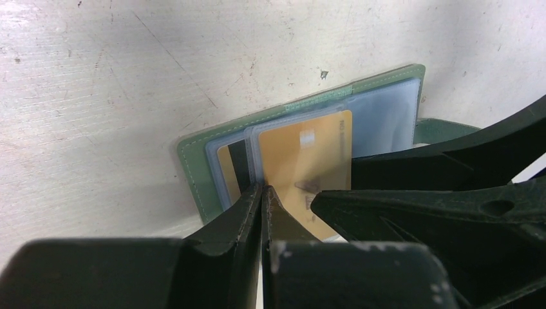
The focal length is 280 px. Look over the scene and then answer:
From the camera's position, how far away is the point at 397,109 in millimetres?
178

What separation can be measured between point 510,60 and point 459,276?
21.0 cm

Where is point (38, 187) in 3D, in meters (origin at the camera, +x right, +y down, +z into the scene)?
(-0.093, 0.012, 0.110)

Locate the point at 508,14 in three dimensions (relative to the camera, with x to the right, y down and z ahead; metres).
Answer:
(0.173, -0.104, 0.201)

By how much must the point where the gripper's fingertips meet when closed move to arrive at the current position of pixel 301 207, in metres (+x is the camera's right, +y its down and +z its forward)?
(0.023, 0.013, 0.018)

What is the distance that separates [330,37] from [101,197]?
0.13 m

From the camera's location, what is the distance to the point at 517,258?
0.10 meters

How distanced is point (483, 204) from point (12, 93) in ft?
0.57

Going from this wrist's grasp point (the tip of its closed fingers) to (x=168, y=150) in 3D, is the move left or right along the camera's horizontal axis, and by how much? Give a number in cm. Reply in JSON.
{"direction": "left", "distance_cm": 4.2}

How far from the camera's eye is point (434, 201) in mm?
113

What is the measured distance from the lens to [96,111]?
4.25 inches

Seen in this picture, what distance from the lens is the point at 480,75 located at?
218 mm

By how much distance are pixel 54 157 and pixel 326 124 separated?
0.12m

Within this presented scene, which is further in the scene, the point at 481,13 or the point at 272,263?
the point at 481,13

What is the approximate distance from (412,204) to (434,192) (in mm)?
11

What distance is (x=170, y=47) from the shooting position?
110 millimetres

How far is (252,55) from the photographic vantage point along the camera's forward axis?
127 mm

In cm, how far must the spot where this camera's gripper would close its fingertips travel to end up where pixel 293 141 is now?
3.1

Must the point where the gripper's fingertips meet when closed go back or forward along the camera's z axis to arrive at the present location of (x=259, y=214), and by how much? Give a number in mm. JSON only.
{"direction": "back", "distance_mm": 45}

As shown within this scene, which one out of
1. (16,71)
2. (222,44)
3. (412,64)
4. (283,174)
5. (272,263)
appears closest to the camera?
(272,263)

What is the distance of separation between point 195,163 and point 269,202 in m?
0.05

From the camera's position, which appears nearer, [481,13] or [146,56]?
[146,56]

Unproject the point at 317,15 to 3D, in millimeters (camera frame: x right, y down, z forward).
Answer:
(22, -68, 133)

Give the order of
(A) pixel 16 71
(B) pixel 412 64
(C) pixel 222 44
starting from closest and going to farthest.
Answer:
(A) pixel 16 71, (C) pixel 222 44, (B) pixel 412 64

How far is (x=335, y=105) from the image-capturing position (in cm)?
15.7

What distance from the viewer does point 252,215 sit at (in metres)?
0.10
